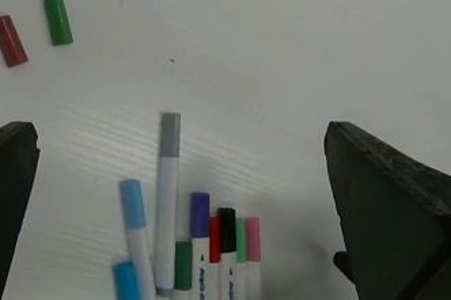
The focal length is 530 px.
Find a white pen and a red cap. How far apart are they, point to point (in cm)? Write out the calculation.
White pen: at (171, 120), depth ≈ 36.4 cm
Red cap: at (213, 220), depth ≈ 37.2 cm
Offset in the image plane ≈ 7.7 cm
Depth offset = 37.2 - 36.4 = 0.8 cm
Straight-line distance = √(offset in the image plane² + depth offset²) = √(7.7² + 0.8²) = 7.7 cm
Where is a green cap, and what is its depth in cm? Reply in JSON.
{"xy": [184, 247], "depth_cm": 35.8}
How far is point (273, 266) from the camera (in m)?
0.401
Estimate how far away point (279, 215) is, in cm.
40.7
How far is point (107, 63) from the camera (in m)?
0.349
